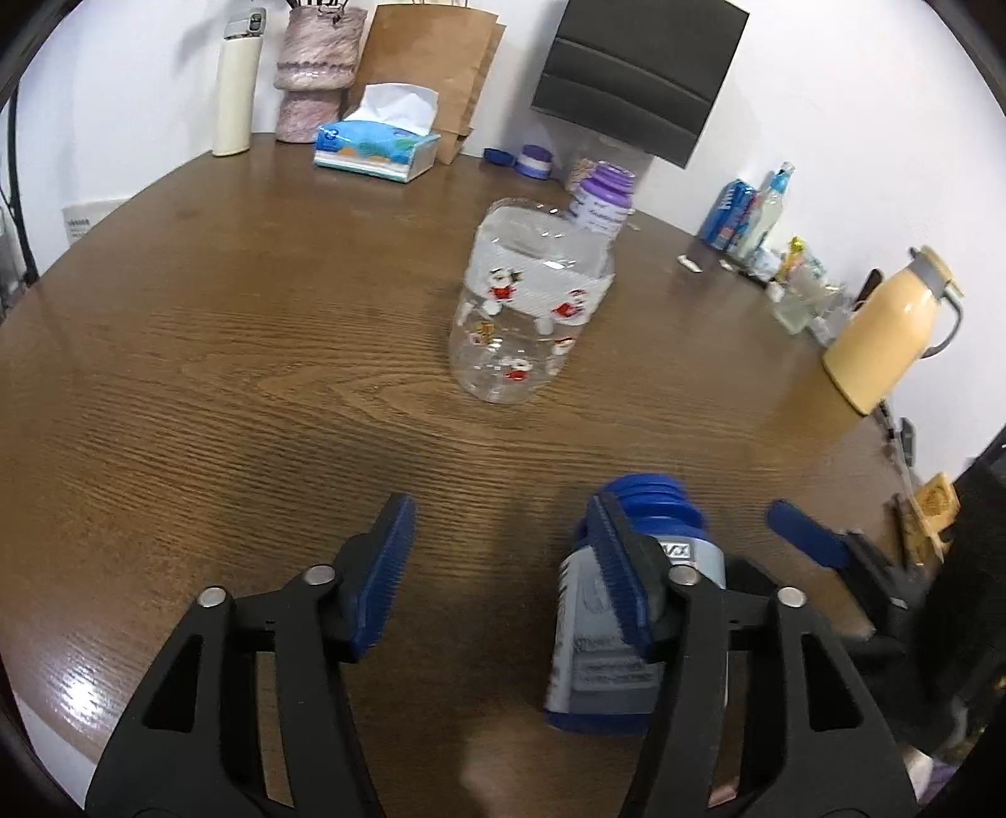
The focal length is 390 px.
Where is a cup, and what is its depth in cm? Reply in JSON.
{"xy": [532, 302], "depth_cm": 15.6}
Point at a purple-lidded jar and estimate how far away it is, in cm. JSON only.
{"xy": [604, 202], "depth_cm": 35.5}
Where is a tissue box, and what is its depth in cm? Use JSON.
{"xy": [378, 145], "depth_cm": 35.8}
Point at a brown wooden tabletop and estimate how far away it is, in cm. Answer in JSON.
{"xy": [221, 353], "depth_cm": 17.7}
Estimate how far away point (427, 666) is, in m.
0.118
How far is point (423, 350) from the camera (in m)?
0.224
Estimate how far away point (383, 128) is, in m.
0.361
